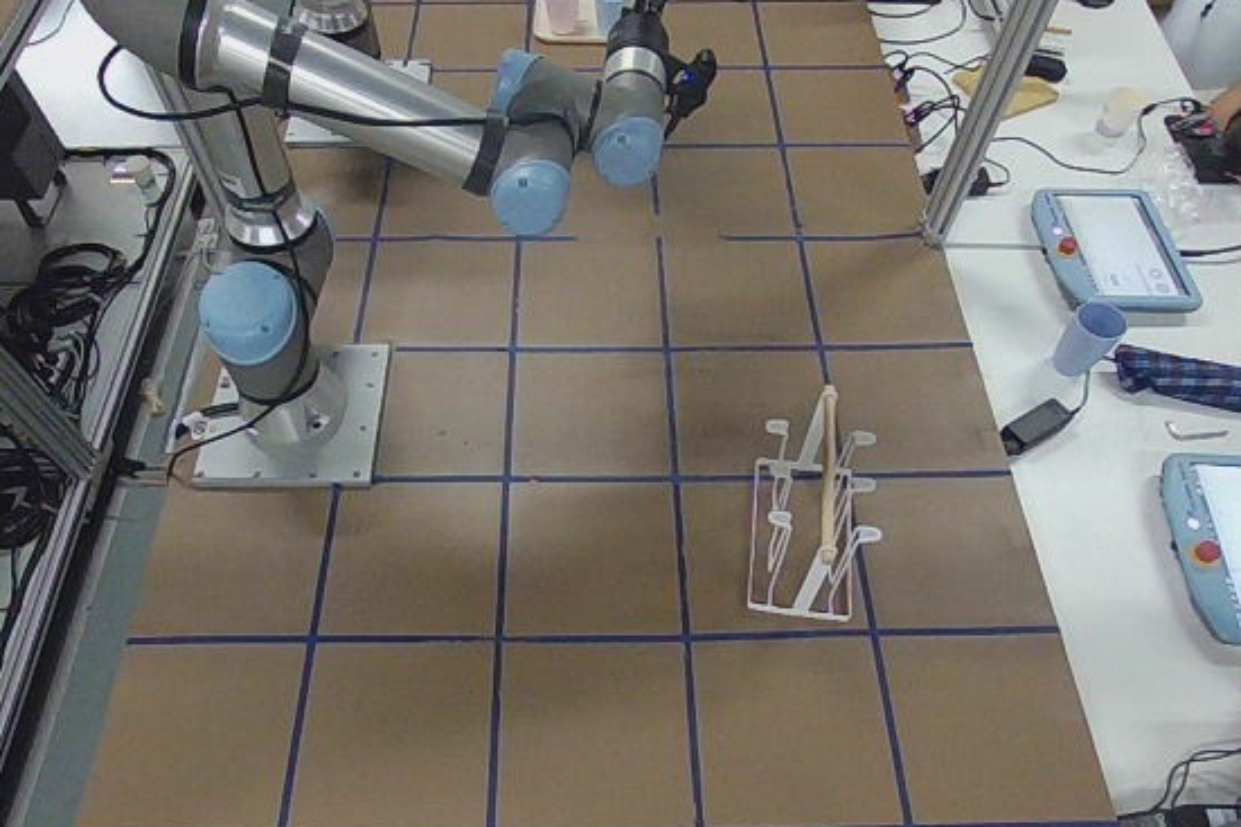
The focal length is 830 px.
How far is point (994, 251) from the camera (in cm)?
150.5
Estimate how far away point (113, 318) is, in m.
2.193
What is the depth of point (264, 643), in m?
1.058
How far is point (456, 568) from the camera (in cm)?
111.1
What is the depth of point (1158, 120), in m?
1.688
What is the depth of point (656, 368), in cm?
127.7
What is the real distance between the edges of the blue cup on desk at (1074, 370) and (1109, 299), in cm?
12.4
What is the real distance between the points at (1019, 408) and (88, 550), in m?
2.060
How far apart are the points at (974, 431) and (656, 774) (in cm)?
68.7
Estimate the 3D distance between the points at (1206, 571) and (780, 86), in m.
1.140
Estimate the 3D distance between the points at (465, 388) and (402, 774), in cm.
57.2
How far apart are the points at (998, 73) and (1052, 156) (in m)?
0.600
